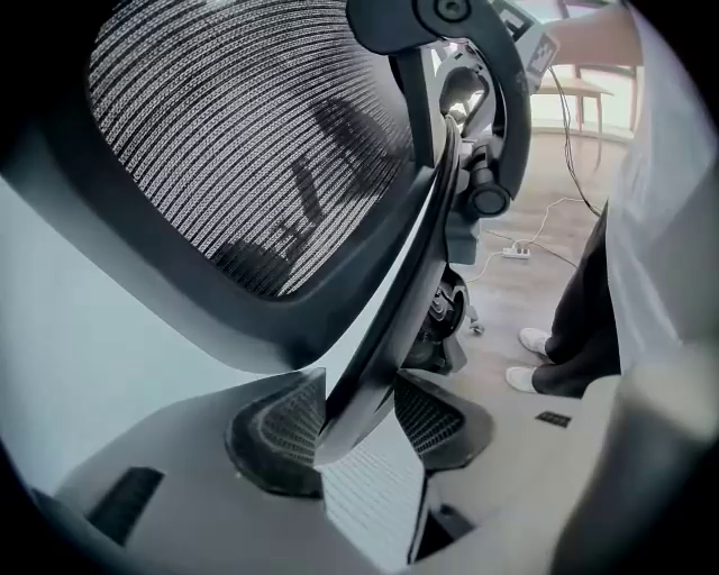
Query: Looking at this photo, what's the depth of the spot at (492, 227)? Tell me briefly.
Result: Close to 107.4 cm.
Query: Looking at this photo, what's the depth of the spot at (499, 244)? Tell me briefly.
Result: Close to 98.8 cm.
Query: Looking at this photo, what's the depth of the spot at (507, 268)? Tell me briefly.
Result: Close to 89.6 cm.
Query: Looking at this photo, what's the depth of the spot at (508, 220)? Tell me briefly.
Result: Close to 102.3 cm.
